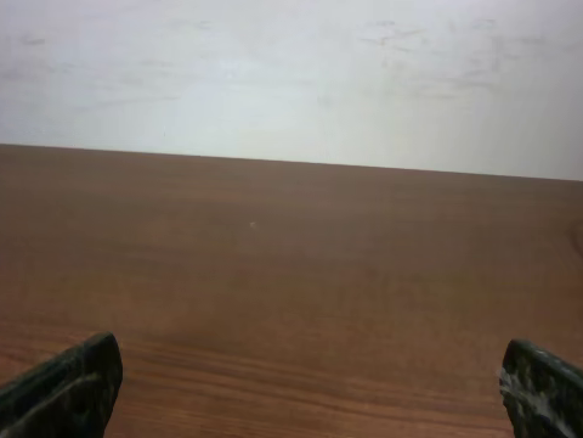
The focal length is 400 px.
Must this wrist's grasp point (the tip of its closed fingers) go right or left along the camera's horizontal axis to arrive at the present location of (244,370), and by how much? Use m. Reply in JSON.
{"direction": "left", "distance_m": 0.040}

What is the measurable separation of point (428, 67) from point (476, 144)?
13.6cm

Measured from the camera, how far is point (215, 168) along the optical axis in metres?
0.624

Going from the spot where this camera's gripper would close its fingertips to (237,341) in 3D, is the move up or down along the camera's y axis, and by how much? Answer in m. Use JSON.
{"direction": "down", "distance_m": 0.064}

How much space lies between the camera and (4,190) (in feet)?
1.876

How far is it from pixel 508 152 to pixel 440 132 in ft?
0.350

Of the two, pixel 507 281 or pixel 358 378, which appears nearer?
pixel 358 378

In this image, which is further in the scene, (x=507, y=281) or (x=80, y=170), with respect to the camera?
(x=80, y=170)

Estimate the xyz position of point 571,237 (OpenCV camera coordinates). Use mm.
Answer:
(326, 22, 438)

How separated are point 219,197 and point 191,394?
0.301 meters

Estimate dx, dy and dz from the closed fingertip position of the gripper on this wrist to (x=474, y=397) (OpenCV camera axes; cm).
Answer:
(12.3, 9.1, 17.4)

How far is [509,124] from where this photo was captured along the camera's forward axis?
0.547m

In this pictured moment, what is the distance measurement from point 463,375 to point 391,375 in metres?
0.054

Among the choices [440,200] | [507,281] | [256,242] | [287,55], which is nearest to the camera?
[507,281]

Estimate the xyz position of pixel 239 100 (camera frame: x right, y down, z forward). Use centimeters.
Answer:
(-7.8, -18.1, 60.8)

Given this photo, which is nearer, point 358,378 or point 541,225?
point 358,378

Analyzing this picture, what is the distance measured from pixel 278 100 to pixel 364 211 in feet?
0.734

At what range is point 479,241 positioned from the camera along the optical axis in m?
0.435

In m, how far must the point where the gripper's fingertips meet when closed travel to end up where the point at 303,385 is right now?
0.207

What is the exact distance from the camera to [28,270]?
16.09 inches

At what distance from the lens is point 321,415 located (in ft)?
0.863

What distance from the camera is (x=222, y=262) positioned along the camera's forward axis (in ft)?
1.361

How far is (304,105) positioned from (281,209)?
0.597 ft

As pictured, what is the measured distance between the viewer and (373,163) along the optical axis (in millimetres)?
616

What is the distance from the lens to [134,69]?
2.023 feet

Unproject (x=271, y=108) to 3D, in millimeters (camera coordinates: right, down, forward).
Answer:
(-30, -168, 604)

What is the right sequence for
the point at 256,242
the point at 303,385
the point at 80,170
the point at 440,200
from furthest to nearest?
the point at 80,170
the point at 440,200
the point at 256,242
the point at 303,385
